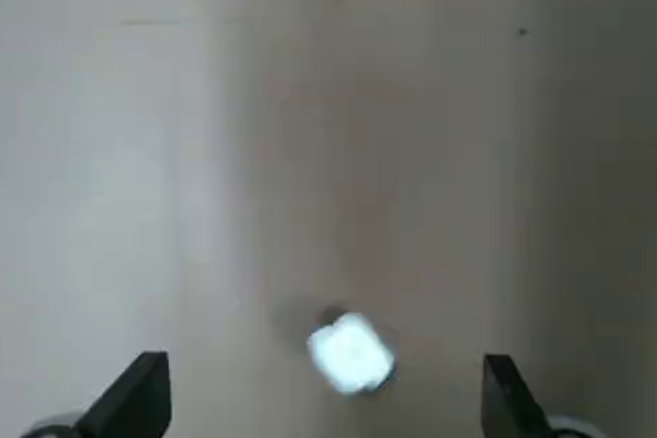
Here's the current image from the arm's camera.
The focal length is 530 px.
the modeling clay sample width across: 3.7 cm
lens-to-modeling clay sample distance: 29.6 cm
